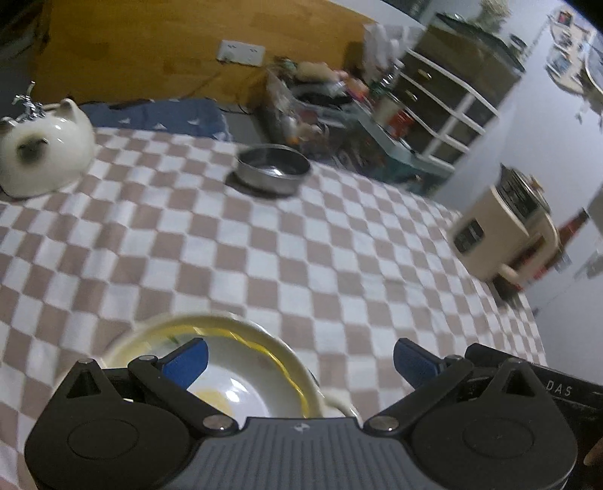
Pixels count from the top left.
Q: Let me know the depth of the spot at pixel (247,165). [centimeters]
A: 36
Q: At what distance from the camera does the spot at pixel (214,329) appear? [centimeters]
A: 21
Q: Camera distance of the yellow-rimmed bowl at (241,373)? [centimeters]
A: 22
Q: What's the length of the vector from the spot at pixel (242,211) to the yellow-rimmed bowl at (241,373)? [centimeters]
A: 23
